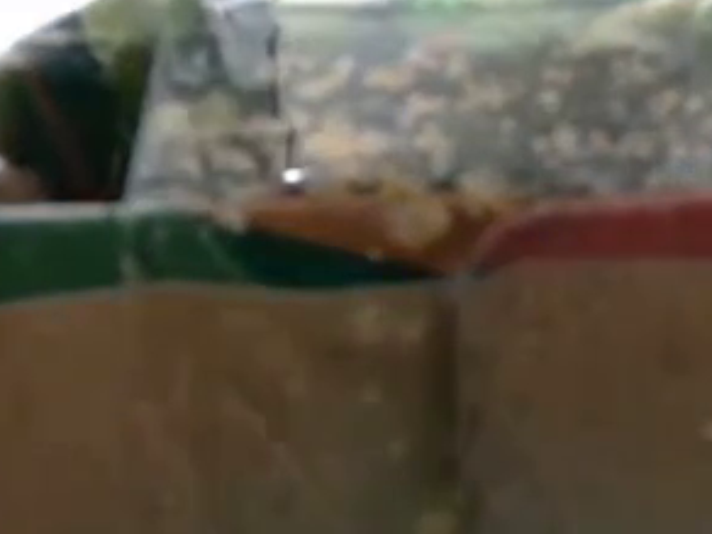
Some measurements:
I'd like the distance from the camera to the point at [552, 408]. Give it in inches. Round it. ~2 inches.
I'd like the distance from the camera to the point at [113, 398]. Give it in inches. Round it. ~2 inches.
I'd like the distance from the camera to the point at [542, 310]. Give it in inches. Round it. ~2 inches.
I'd like the distance from the camera to the point at [569, 167]. Give it in inches. Round it. ~2 inches.
I'd like the distance from the camera to the point at [586, 145]. Give it in inches. Round it. ~2 inches.
I'd like the distance from the camera to the point at [581, 140]. Give it in inches. Round it. ~2 inches.
Check whether the distance from the camera to the point at [208, 20] exceeds 3.6 inches. No.
